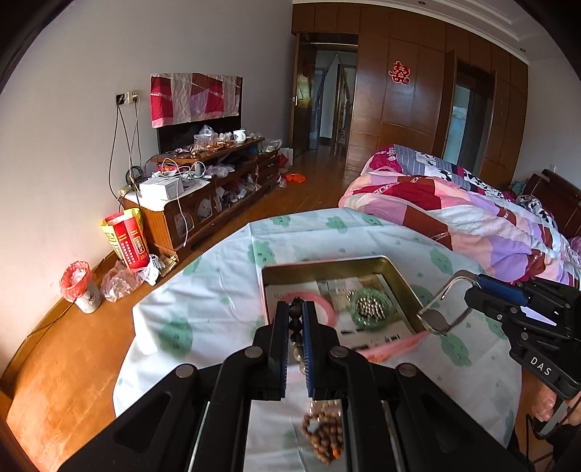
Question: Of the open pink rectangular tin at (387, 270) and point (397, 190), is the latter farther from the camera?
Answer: Yes

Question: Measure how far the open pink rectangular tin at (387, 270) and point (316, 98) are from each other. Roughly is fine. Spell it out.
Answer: Four thousand three hundred sixty-eight millimetres

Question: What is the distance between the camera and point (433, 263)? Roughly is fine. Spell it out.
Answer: Three hundred seventy-nine millimetres

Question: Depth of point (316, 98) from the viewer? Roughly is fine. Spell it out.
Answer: Three thousand five hundred fifty-one millimetres

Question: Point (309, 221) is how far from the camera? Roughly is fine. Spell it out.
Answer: Four hundred seventy-two millimetres

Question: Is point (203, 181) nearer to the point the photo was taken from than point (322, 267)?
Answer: No

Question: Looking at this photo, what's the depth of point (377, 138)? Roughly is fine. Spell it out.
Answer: Two thousand six hundred thirteen millimetres

